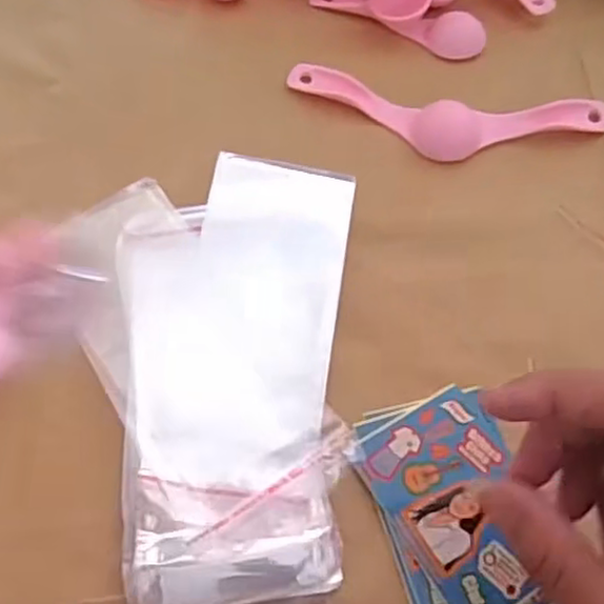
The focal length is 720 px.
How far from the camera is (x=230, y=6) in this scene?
17.75 inches

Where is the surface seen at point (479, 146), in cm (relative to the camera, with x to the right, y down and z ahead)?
(9.9, -8.7, 39.8)

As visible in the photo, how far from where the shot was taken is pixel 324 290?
343 mm

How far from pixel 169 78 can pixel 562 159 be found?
0.23 metres

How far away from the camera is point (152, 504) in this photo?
0.30 metres

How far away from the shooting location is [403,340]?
0.36m

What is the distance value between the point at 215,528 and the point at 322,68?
0.874ft

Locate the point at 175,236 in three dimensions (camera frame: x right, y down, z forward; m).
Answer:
(-0.062, -0.032, 0.350)

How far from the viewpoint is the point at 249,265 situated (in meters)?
0.35

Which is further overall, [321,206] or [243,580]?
[321,206]

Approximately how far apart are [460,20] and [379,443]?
0.27 meters

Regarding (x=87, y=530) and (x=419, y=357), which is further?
(x=419, y=357)

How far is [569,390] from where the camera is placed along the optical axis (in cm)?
22.4

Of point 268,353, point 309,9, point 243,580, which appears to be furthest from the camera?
point 309,9

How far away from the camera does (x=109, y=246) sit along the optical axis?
341mm

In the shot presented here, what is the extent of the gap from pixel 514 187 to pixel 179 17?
0.762 ft

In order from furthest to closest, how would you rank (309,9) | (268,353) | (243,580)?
(309,9) > (268,353) > (243,580)

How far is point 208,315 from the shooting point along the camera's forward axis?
335 millimetres

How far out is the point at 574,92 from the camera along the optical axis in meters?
0.42

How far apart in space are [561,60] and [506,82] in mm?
43

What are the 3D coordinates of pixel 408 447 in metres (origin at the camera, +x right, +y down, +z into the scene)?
(0.048, 0.066, 0.327)

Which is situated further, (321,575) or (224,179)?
(224,179)

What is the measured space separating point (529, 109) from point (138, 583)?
31.9 centimetres
